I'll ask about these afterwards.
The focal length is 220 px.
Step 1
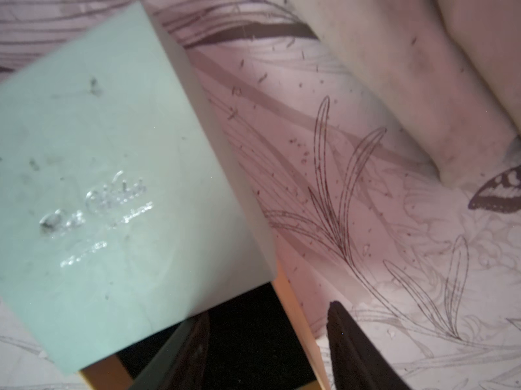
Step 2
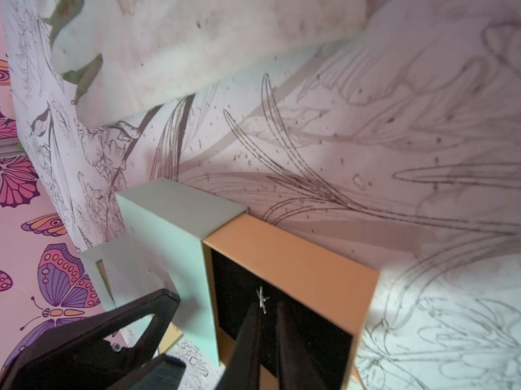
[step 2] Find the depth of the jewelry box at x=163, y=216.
~0.124 m
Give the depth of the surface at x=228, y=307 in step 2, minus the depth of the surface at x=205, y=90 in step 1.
0.034 m
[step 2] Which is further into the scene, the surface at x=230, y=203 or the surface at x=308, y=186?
The surface at x=230, y=203
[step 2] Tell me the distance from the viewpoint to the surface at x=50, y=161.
~0.415 m
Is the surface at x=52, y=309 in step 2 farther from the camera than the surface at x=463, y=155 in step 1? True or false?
True
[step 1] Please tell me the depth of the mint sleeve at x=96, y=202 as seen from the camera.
~0.074 m
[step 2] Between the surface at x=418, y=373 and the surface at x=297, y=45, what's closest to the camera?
The surface at x=297, y=45
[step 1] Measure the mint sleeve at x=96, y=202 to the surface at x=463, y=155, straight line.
~0.146 m
